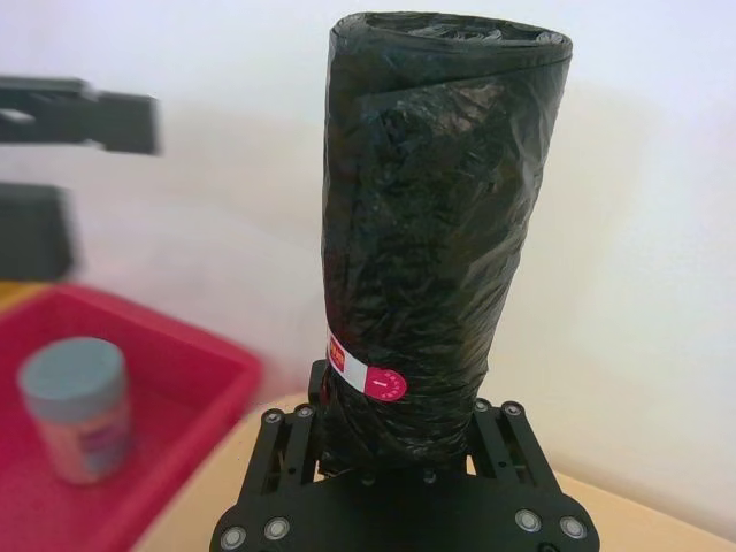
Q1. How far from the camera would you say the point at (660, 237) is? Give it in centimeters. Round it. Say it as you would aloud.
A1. nineteen centimetres

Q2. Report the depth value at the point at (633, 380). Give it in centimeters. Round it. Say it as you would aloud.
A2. twenty-three centimetres

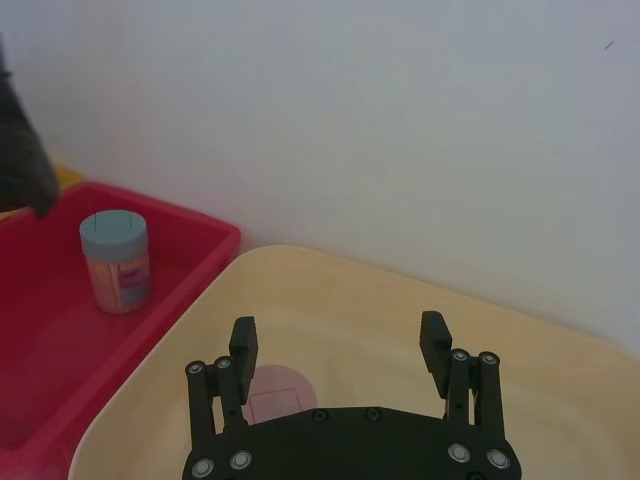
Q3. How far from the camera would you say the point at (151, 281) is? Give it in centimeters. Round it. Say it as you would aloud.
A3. thirty-eight centimetres

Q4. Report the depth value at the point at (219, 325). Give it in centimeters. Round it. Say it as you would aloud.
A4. thirty-one centimetres

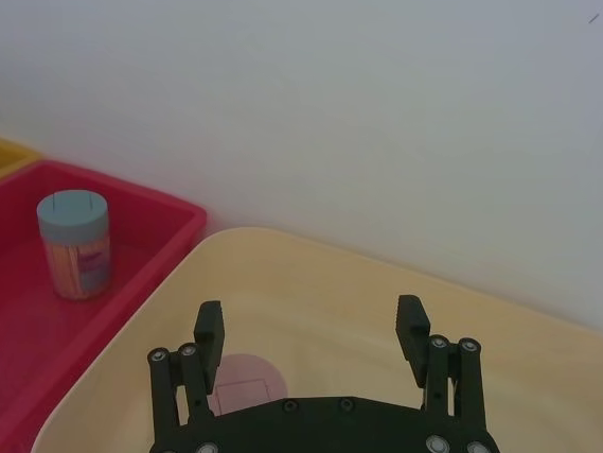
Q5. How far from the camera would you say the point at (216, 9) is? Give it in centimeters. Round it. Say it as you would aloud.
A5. twenty-nine centimetres

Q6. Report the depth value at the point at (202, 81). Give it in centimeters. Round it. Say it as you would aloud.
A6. thirty-two centimetres

